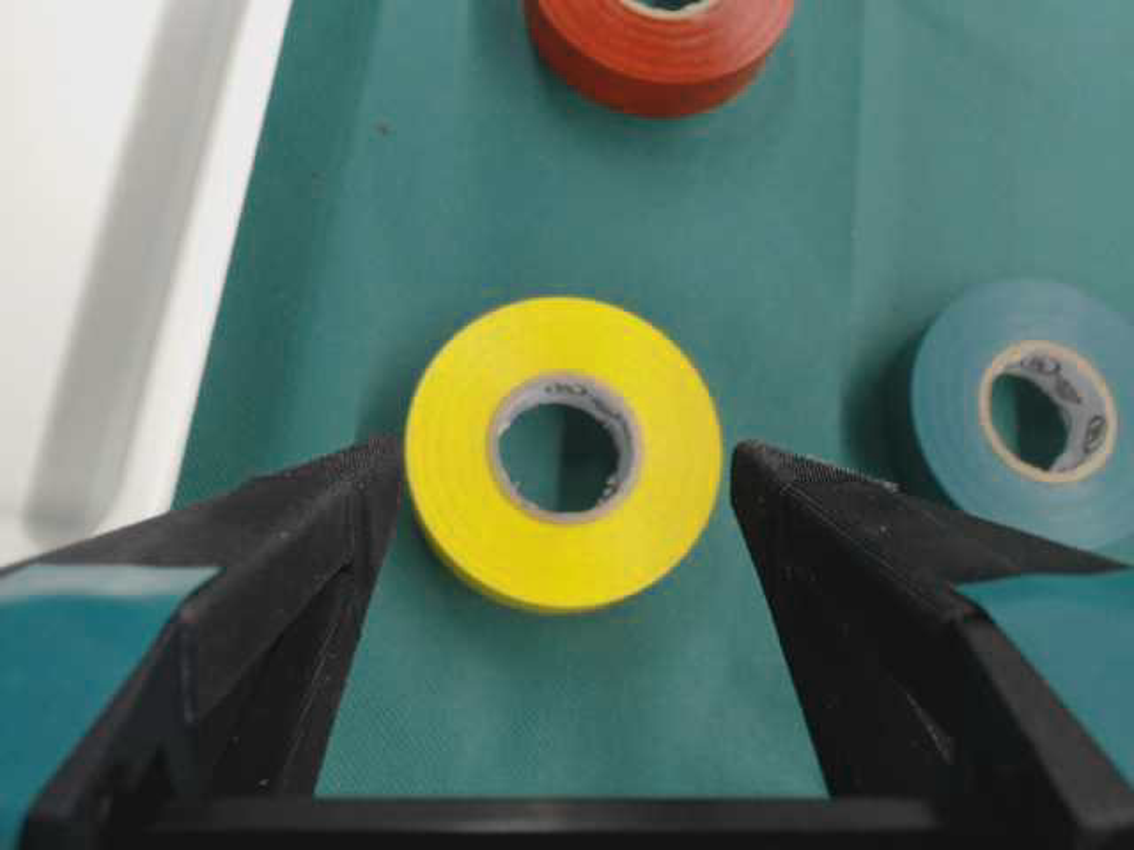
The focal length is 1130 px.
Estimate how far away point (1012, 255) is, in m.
0.311
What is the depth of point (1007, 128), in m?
0.323
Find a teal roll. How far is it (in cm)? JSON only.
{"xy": [1037, 332], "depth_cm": 28.5}
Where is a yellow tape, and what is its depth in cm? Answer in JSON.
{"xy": [580, 353], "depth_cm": 26.7}
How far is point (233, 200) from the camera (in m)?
0.242
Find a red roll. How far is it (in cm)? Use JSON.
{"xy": [644, 61], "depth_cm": 29.1}
